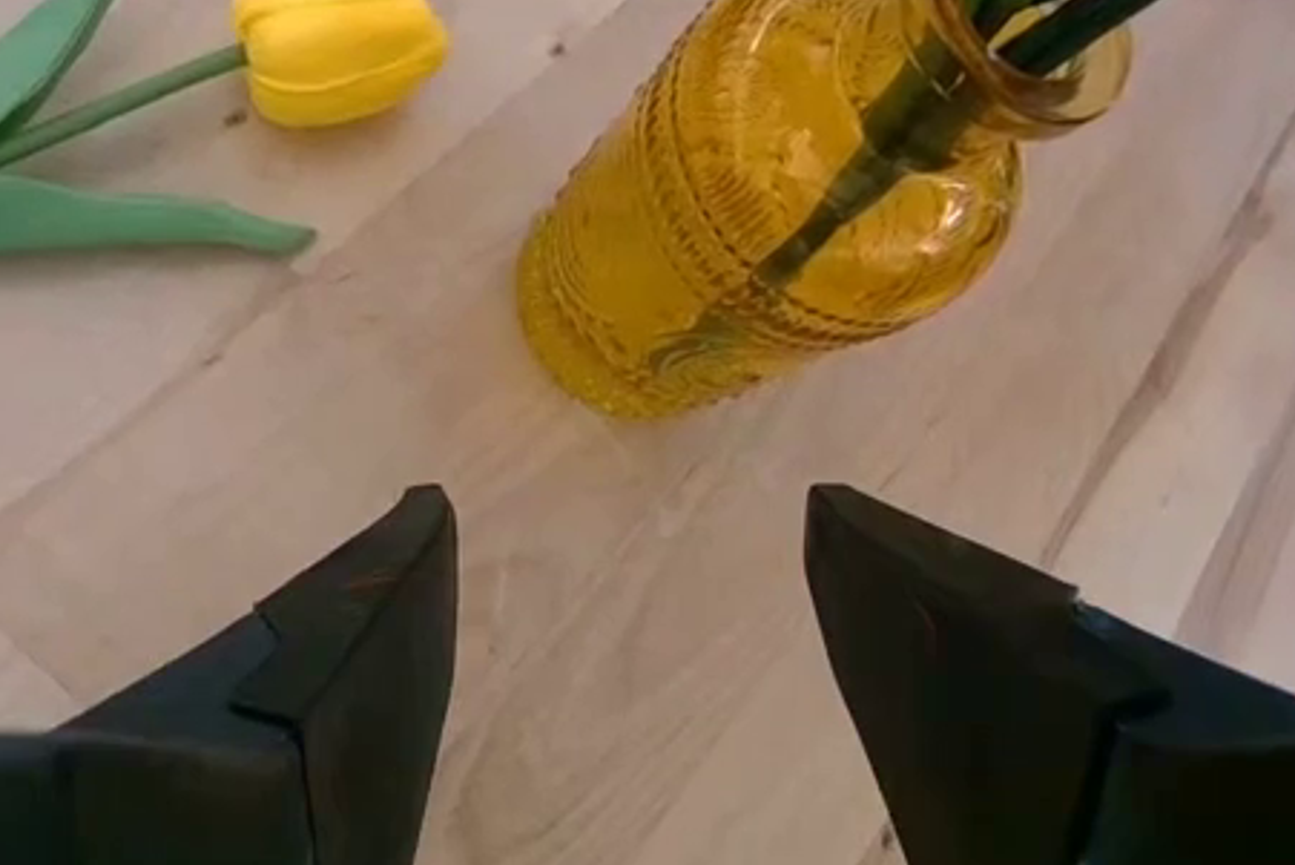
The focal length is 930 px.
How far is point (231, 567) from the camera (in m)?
0.19
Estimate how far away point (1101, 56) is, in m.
0.12
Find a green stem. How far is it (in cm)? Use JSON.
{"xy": [225, 61], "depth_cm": 19.6}
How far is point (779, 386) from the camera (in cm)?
24.0
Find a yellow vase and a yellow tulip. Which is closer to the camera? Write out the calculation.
Yellow vase: pixel (785, 205), depth ≈ 14.0 cm
Yellow tulip: pixel (340, 30), depth ≈ 19.3 cm
Compare the depths: 14.0 < 19.3
Closer to the camera: yellow vase
